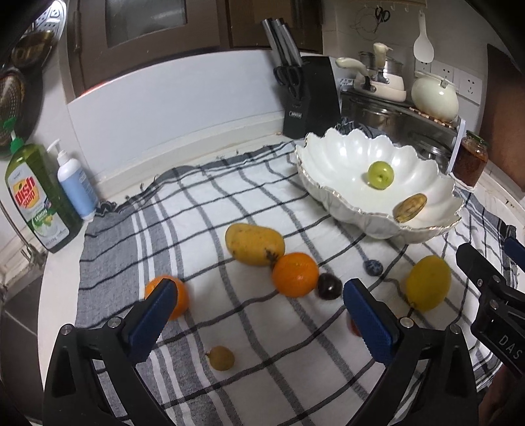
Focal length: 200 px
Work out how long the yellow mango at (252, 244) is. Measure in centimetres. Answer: 6.7
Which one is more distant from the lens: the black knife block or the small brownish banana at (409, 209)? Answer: black knife block
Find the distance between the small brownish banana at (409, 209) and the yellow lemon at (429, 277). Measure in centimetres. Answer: 12.6
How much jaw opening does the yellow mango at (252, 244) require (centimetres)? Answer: 4.3
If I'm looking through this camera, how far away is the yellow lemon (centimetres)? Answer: 14.1
